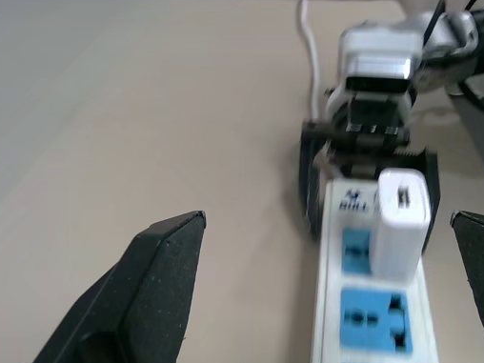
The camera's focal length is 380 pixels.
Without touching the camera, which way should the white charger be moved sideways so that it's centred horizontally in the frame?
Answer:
Left.
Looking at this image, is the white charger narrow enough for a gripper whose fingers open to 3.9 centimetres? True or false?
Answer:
True.
